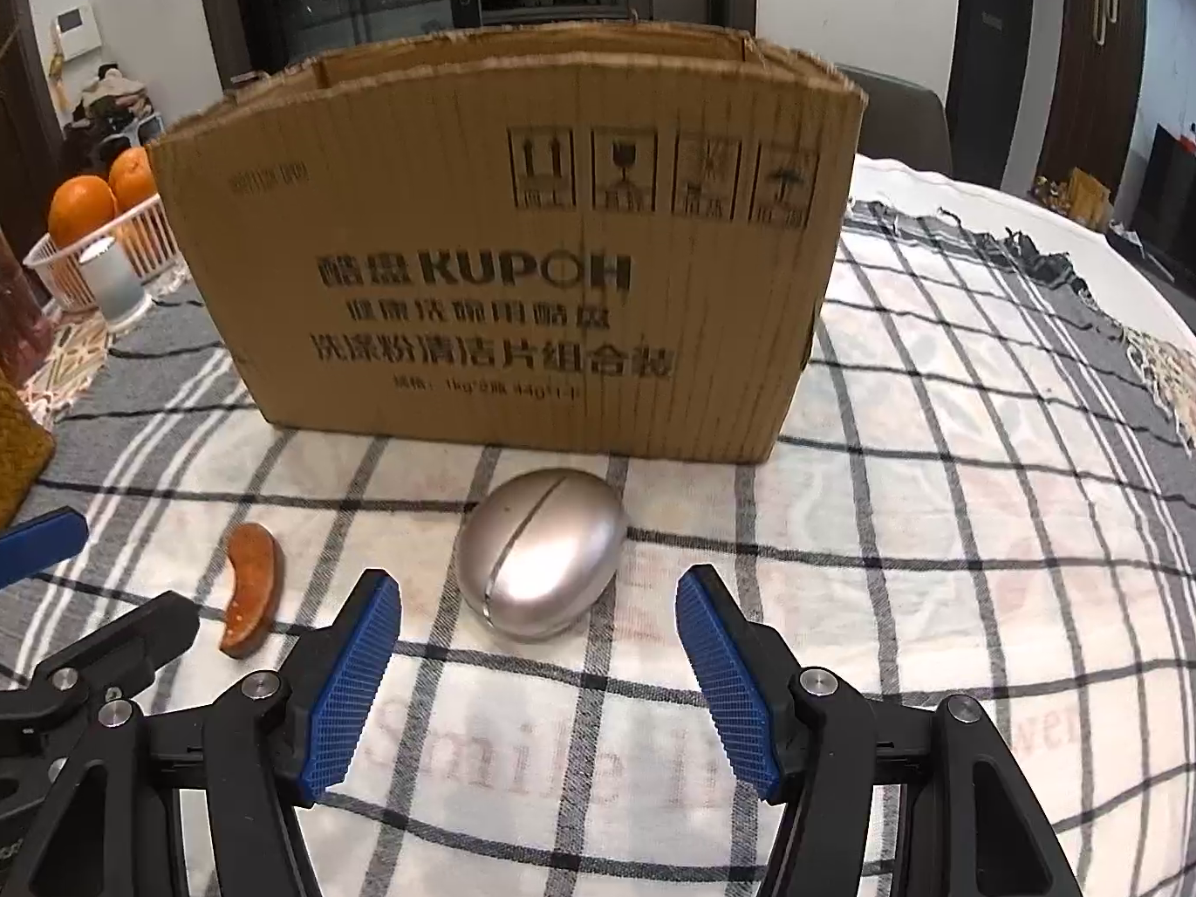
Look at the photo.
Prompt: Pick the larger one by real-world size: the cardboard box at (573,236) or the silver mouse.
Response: The cardboard box.

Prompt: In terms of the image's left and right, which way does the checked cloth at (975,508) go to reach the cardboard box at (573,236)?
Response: Left.

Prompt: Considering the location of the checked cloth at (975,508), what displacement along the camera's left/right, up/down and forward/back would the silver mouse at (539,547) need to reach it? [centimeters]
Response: 19.5 cm to the right, then 0.2 cm up, then 2.0 cm forward.

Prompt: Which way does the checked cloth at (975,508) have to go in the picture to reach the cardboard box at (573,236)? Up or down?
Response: Up.

